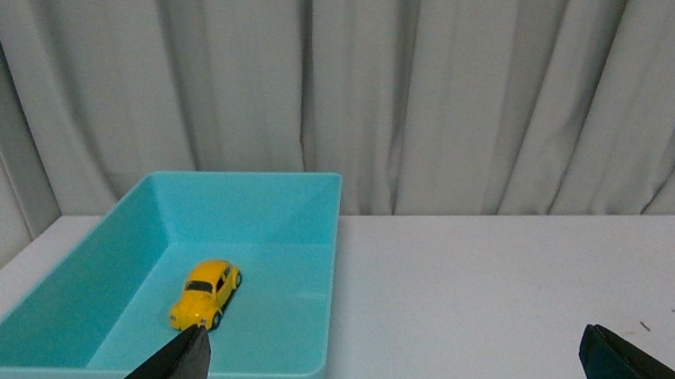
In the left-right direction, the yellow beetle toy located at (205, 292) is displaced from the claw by 0.14 m left.
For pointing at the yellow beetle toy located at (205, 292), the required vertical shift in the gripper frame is down.
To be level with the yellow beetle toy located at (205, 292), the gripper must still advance 0.28 m.
